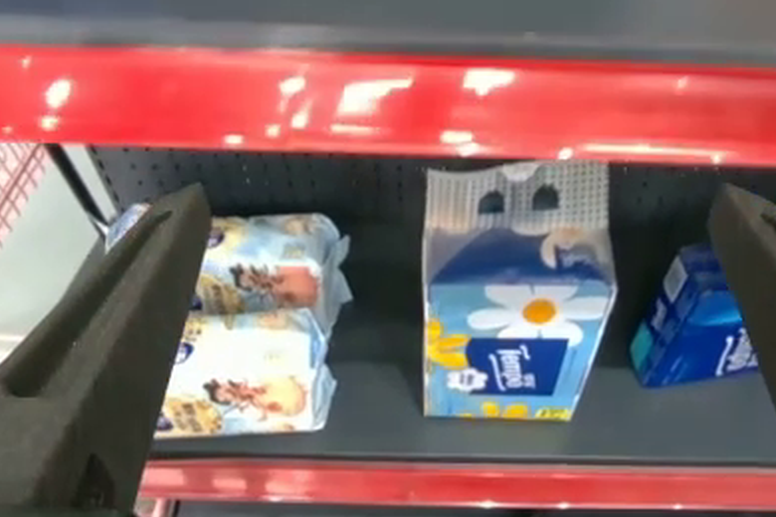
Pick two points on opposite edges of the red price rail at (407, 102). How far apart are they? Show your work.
Actual size: about 3.7 cm
Endpoints: (406, 154), (409, 58)
Size in pixels = sqrt((409 - 406)^2 + (154 - 58)^2) = 96 px
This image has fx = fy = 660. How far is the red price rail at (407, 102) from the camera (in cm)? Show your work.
Depth = focal length * actual size / size in pixels = 660 * 3.7 / 96 = 25.4 cm
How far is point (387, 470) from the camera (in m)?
0.576
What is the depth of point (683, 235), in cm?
73.1
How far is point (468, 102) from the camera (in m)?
0.253
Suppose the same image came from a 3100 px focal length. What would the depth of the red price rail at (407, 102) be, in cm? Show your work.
Depth = focal length * actual size / size in pixels = 3100 * 3.7 / 96 = 119.5 cm
